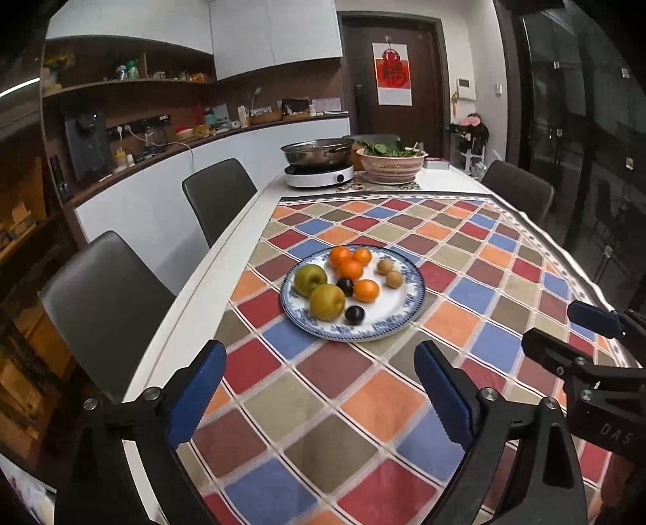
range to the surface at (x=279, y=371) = 0.9 feet
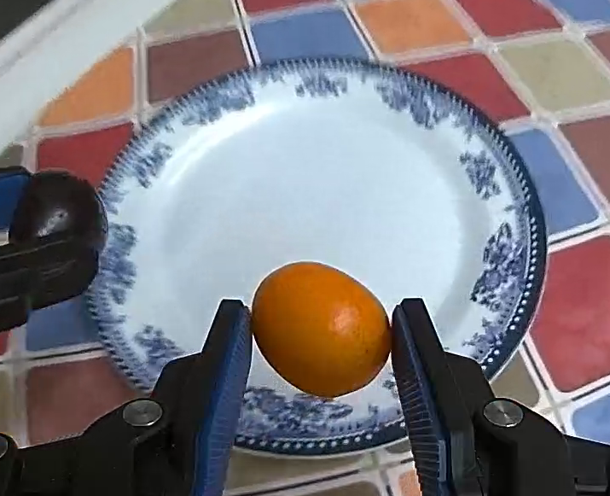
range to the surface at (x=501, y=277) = 0.7 feet
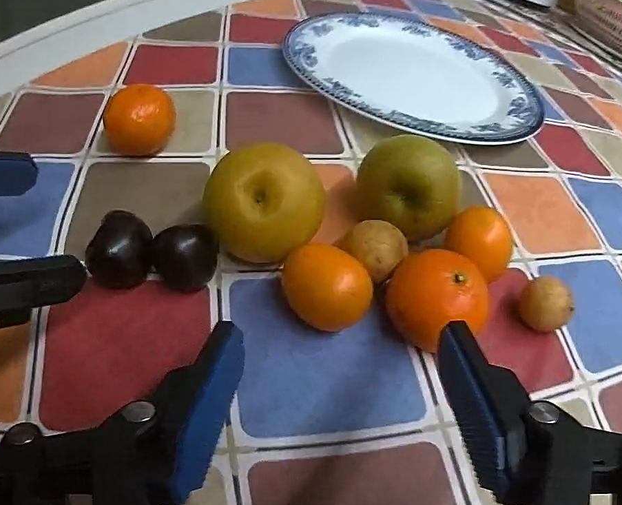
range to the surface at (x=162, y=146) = 0.7 feet
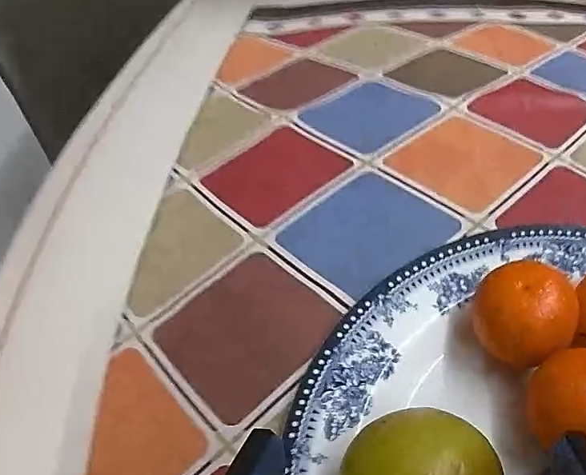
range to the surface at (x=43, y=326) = 0.8 feet
